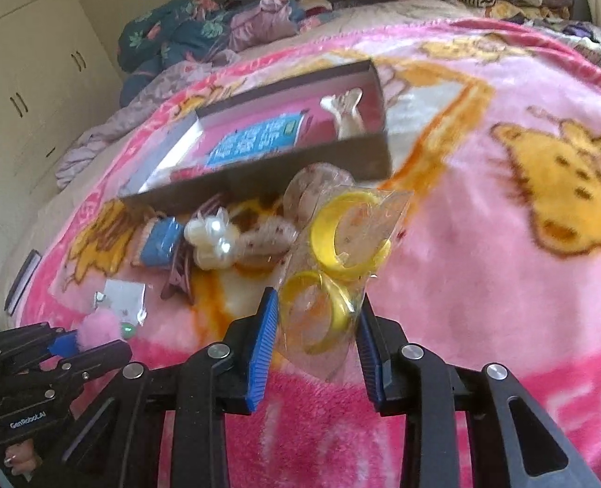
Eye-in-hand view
Distance, the spot at 490,76 to the spot at 234,298, in cm? Leave out the unit. Answer: 40.0
Distance, the spot at 296,29 to the spot at 226,150, in cm? Leave out the unit. Answer: 101.7
Distance, the spot at 476,297 to the spot at 448,61, in cm? Leave out the unit. Answer: 39.5
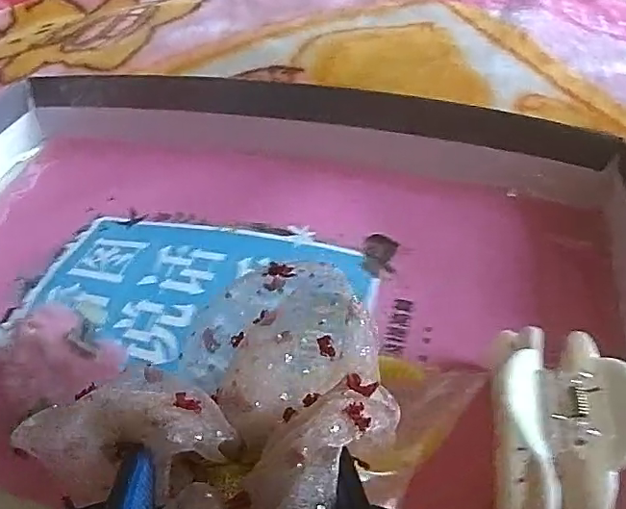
Distance, the spot at 88,38 to the spot at 589,328, in cm? Leave out the unit. Answer: 40.6
Distance, the spot at 35,241 to the spot at 103,460, in cm? Leave out the unit. Answer: 15.0
Distance, the spot at 440,308 to the spot at 72,260, in cm? Leave out the unit. Answer: 14.2
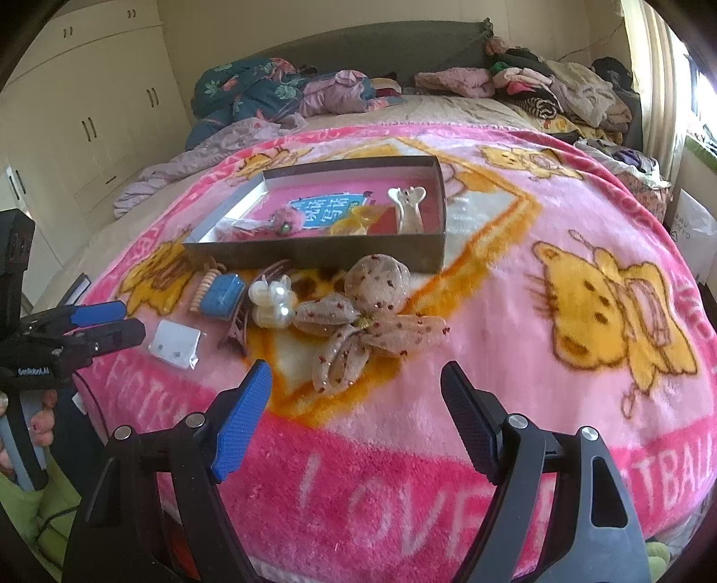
Distance, the spot at 147,222 to the spot at 408,364, in cm? Leave out the unit. Answer: 78.7
Distance, the spot at 167,478 to the spot at 242,486, in cm? Leave out the unit. Answer: 8.6
Distance, the spot at 241,424 to the spot at 149,377, in cm? Leave out the unit. Answer: 21.8
